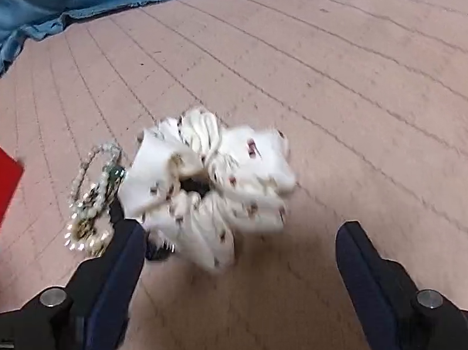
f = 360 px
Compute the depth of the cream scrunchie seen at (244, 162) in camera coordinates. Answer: Roughly 0.168 metres from the viewpoint.
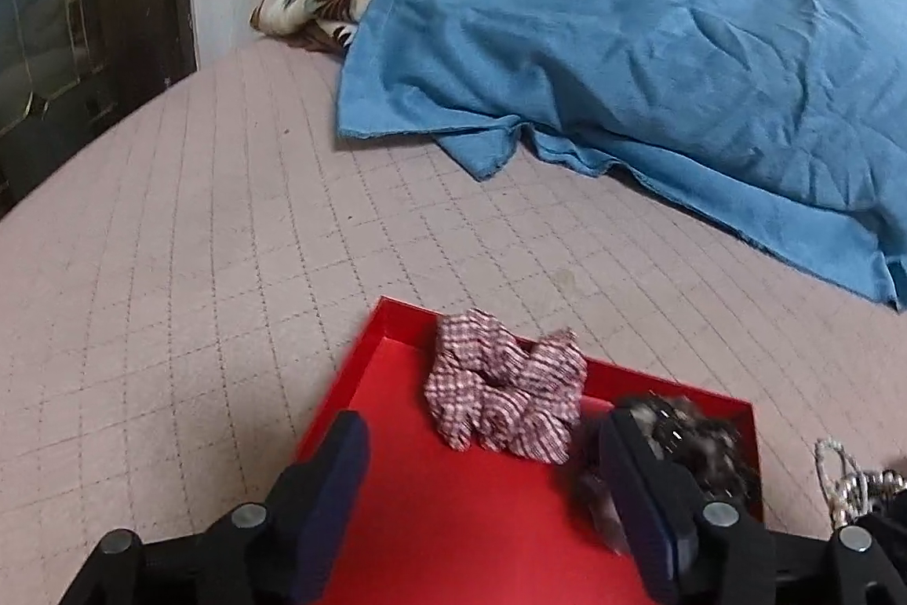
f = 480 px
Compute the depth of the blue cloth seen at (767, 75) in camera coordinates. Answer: Roughly 0.398 metres from the viewpoint.
